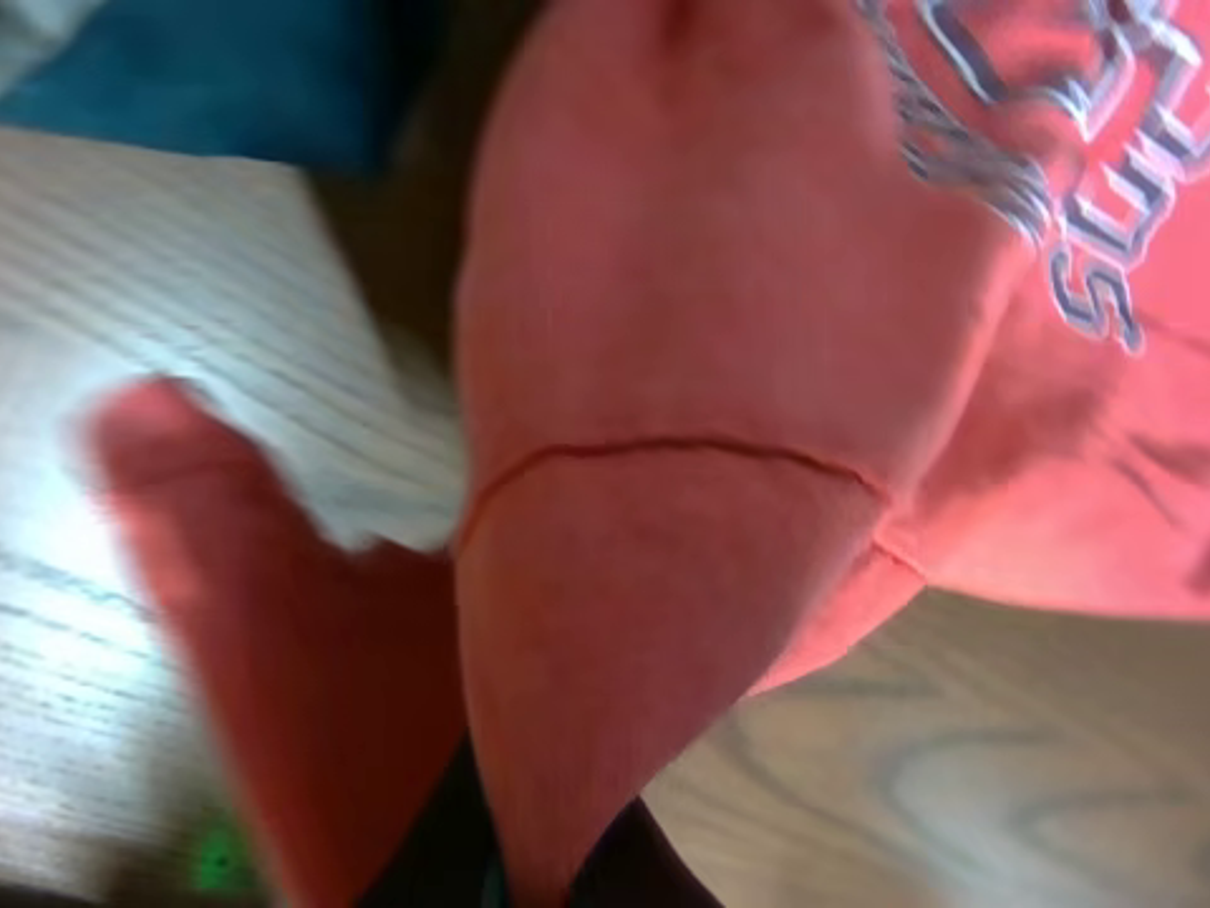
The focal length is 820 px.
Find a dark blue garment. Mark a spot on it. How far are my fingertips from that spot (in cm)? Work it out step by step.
Where the fingertips would meet: at (522, 745), depth ≈ 9.5 cm
Dark blue garment: at (276, 79), depth ≈ 18.7 cm
Forward = object depth − fingertip depth = 18.7 − 9.5 = 9.2 cm
Right of the fingertips ≈ -5.8 cm
Down from the fingertips ≈ -12.0 cm
Distance = √(forward² + right² + down²) = √(9.2² + (-5.8)² + (-12.0)²) = 16.2 cm
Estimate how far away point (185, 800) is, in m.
0.29
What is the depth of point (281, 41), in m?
0.18
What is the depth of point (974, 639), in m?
0.35
